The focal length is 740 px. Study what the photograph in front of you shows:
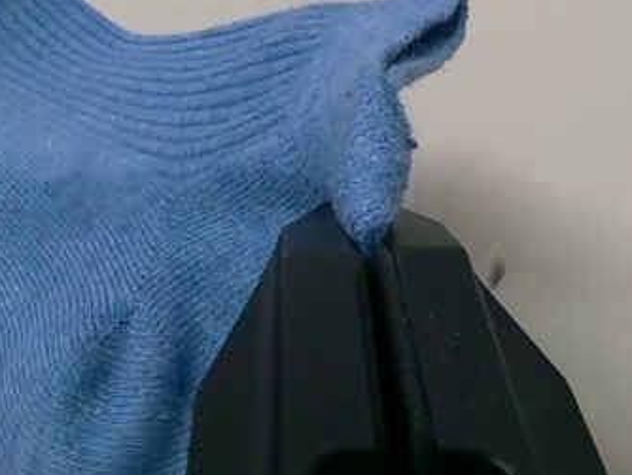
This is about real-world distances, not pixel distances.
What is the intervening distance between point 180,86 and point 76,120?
0.097 ft

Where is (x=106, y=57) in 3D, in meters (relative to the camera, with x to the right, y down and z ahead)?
(-0.045, -0.039, 0.157)

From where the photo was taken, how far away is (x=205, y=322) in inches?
4.51

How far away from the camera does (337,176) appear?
0.088 metres

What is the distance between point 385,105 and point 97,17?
4.15 inches

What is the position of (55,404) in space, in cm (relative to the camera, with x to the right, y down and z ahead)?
(-3.9, 2.5, 11.5)

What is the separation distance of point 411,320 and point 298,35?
6.4 cm

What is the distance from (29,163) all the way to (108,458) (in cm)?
6.5

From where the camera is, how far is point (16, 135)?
15.3cm

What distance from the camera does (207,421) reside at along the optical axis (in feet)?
0.205

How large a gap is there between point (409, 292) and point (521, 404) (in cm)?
1.4

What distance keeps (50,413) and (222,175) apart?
4.5 centimetres

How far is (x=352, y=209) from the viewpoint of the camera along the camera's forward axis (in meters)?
0.080

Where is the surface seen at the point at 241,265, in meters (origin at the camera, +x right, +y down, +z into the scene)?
(-0.011, 0.004, 0.116)

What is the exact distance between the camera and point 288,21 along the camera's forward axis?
0.119 m

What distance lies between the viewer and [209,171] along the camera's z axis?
123 mm

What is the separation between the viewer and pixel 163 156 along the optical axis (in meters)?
0.131

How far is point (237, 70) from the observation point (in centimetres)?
12.4
